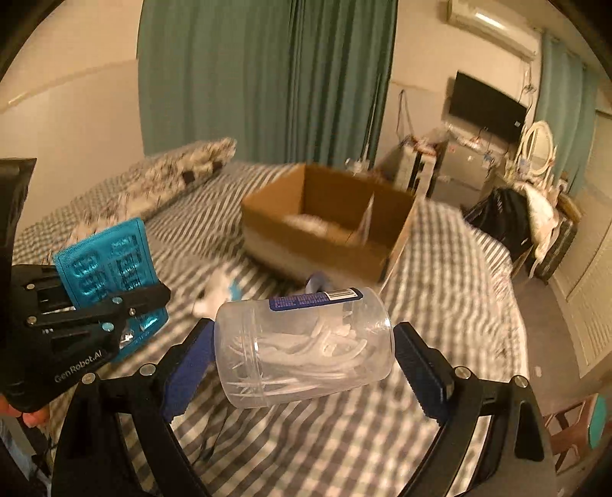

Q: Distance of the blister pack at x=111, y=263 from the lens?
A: 10.9 cm
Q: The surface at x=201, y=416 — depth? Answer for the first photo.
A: 17.6 cm
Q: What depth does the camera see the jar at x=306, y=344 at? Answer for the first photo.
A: 10.0 cm
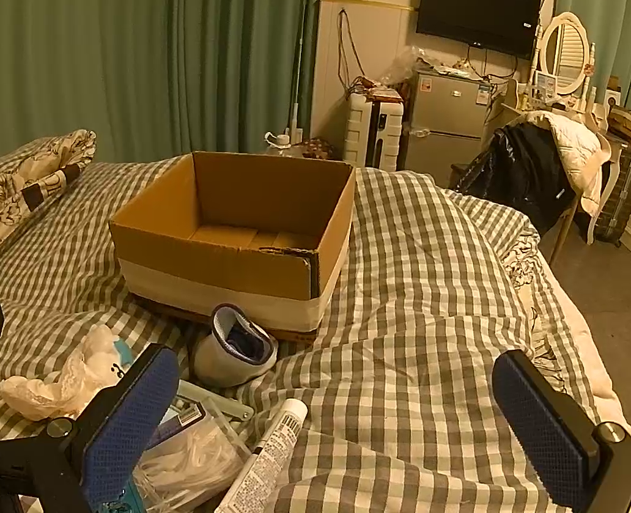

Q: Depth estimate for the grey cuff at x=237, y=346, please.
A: 29.3 cm
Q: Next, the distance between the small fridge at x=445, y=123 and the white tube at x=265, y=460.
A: 185.3 cm
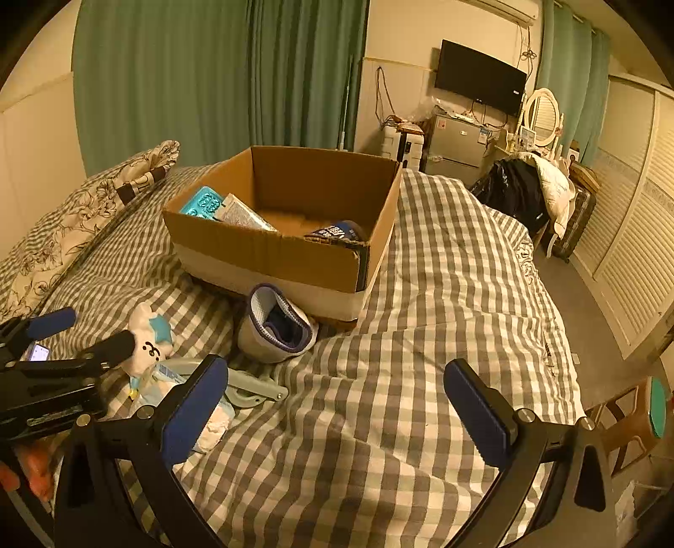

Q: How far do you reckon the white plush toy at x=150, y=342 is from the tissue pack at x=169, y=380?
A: 4.6 cm
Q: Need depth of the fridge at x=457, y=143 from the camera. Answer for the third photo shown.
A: 141.3 cm
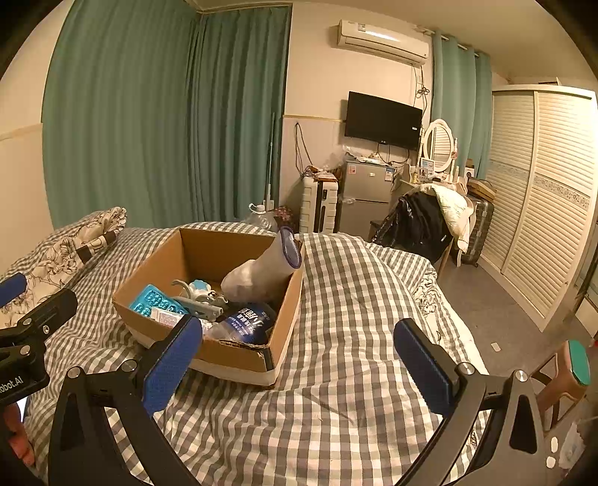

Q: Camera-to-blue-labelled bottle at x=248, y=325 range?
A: 26.1 cm
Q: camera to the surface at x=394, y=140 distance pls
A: 180.1 cm
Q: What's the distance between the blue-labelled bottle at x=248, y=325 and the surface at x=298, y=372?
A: 8.4 cm
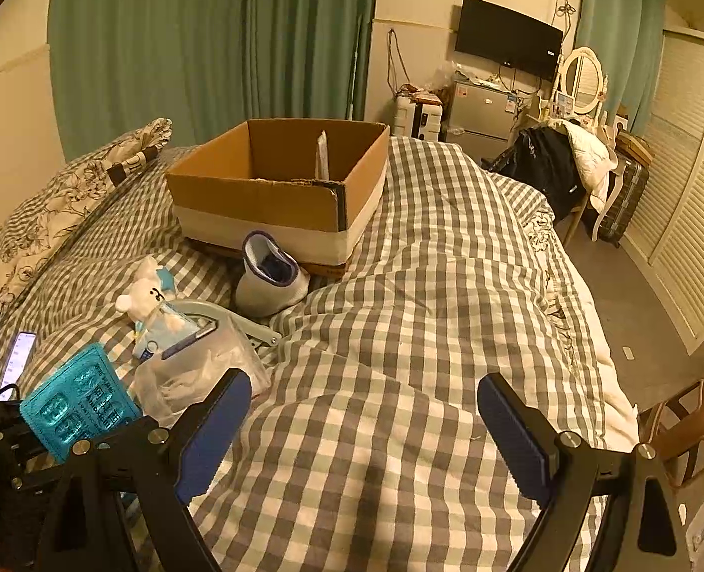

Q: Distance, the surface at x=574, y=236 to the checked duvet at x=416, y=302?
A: 216.3 cm
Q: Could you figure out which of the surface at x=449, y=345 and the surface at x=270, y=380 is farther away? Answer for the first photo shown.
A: the surface at x=449, y=345
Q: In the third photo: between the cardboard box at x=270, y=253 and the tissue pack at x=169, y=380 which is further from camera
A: the cardboard box
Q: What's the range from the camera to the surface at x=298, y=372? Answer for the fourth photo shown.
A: 25.5 cm
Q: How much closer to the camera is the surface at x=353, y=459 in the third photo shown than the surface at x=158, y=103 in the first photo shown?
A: 64.3 cm
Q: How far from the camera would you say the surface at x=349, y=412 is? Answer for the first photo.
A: 17.2 cm
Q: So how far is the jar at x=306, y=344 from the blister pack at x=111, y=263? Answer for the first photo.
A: 12.6 cm
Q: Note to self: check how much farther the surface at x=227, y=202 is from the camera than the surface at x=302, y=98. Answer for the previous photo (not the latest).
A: 42.7 cm
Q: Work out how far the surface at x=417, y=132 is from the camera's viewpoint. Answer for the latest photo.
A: 158.1 cm
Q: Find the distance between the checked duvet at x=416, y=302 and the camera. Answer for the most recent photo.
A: 26.2 cm
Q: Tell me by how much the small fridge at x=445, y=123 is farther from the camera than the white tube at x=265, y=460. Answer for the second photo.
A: 153.2 cm
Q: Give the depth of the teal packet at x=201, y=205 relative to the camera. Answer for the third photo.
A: 25.4 cm
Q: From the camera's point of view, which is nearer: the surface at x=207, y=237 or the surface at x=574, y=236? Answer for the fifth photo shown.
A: the surface at x=207, y=237
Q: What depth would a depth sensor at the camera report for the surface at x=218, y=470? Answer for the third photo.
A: 13.6 cm
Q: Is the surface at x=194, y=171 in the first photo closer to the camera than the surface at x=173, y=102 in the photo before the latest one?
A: yep
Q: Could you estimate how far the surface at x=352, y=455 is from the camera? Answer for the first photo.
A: 13.2 cm
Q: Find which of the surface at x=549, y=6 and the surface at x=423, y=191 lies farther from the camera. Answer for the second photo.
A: the surface at x=549, y=6
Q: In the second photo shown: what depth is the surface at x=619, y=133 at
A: 166.7 cm
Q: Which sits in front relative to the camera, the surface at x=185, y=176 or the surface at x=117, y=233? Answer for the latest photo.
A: the surface at x=185, y=176
